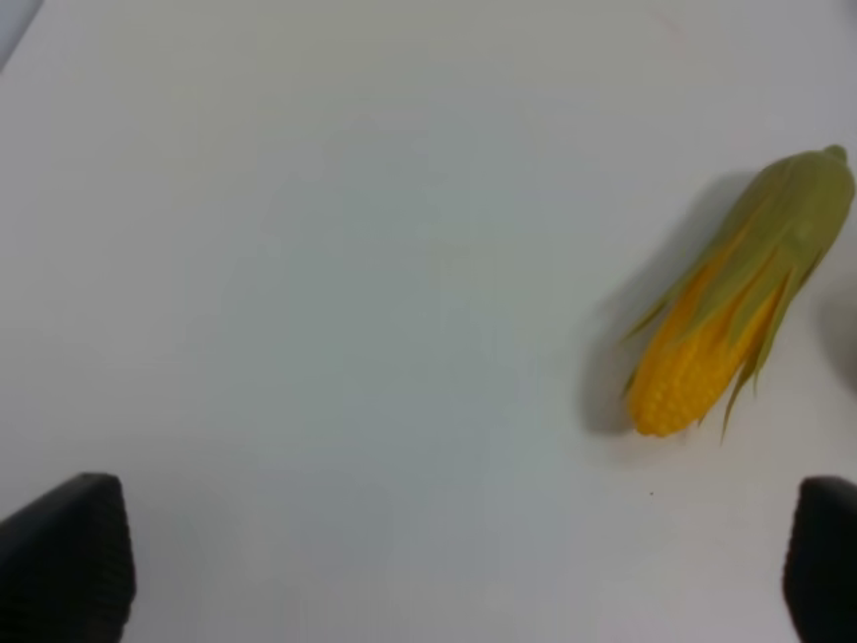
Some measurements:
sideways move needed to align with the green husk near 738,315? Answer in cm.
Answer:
Right 13.7 cm
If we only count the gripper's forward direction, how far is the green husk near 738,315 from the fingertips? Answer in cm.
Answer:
Approximately 24.6 cm
